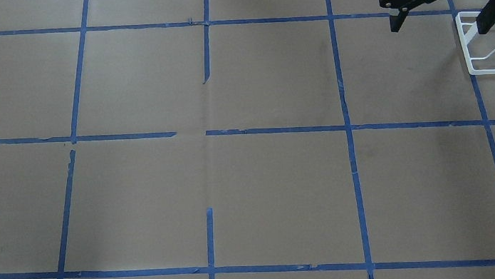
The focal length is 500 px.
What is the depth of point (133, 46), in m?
0.971
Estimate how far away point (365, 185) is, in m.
0.828
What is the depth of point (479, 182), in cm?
82.7
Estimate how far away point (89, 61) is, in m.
0.962
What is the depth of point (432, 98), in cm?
88.9
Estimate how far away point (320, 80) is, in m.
0.913
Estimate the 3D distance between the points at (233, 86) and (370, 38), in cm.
28.0
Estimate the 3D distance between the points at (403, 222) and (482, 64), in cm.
34.7
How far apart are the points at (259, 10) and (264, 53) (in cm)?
10.3
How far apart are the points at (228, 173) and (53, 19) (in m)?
0.483
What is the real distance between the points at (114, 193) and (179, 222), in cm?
12.3
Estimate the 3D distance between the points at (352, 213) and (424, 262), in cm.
12.8
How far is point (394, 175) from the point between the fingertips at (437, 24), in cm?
35.2
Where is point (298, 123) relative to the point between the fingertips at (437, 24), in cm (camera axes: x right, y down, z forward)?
-8.1, 9.6, 34.0
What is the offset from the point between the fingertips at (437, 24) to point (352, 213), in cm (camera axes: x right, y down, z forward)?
-0.9, 24.4, 27.0
